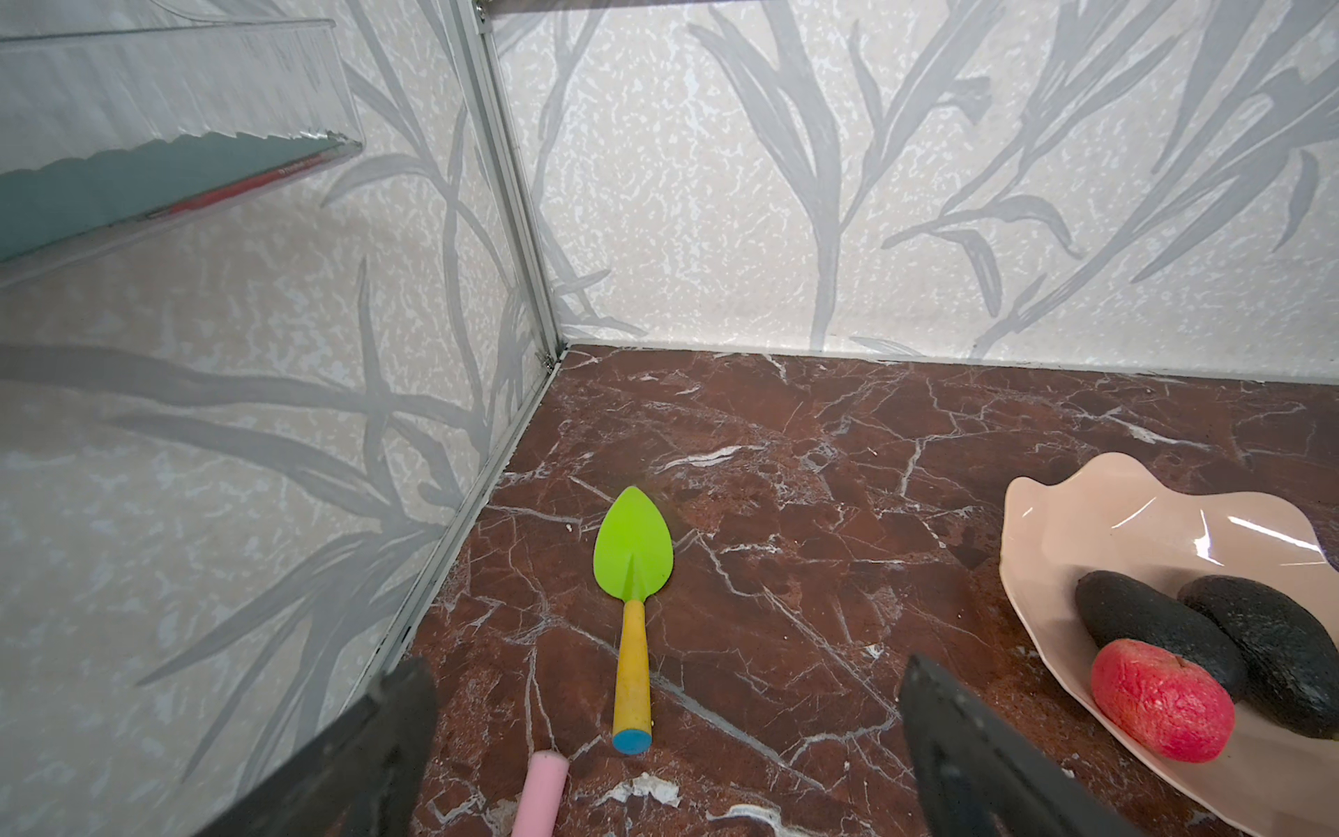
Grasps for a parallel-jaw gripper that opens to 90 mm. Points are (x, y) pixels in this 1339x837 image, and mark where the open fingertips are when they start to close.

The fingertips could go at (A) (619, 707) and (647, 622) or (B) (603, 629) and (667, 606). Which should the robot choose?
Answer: B

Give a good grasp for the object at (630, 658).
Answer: [[603, 621], [667, 608]]

